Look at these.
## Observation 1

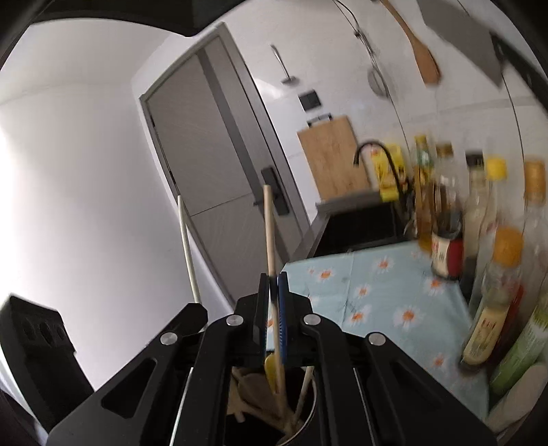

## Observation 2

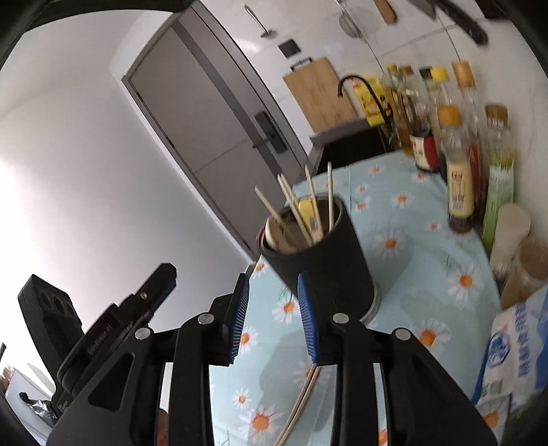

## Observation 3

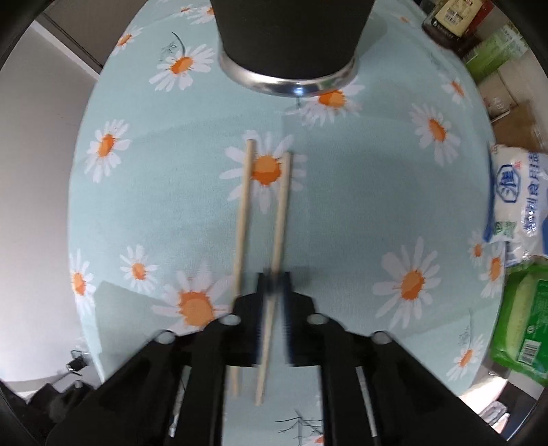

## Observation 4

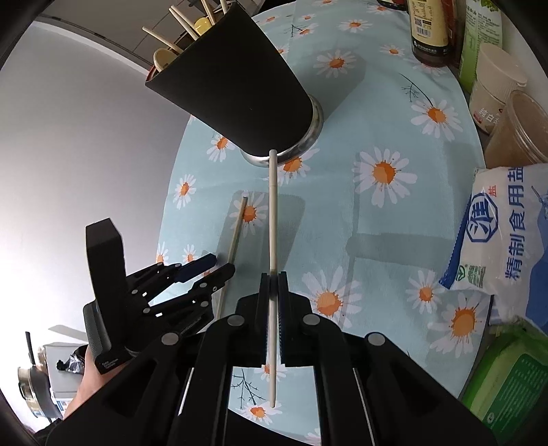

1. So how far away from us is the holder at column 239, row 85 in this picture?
roughly 136 mm
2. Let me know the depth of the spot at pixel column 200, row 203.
roughly 297 mm
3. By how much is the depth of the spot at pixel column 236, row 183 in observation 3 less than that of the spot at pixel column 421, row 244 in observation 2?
155 mm
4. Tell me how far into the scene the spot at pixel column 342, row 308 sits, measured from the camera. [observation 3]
roughly 127 mm
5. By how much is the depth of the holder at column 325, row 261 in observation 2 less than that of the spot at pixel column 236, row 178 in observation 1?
1034 mm
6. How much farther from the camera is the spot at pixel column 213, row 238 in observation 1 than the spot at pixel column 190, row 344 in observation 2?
1445 mm
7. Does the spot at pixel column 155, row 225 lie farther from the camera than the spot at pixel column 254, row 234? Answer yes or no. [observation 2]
no
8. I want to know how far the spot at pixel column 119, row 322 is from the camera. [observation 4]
roughly 115 mm
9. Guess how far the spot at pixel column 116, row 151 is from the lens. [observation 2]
roughly 1124 mm
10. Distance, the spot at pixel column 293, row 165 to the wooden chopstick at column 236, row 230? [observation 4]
roughly 100 mm
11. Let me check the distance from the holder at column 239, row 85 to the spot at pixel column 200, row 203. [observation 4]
roughly 194 mm
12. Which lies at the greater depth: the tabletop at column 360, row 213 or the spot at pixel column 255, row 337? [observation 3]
the tabletop at column 360, row 213
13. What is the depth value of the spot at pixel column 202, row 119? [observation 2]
roughly 1223 mm
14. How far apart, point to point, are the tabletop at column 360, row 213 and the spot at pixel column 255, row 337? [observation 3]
roughly 99 mm
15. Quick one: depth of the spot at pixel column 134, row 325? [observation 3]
roughly 130 mm
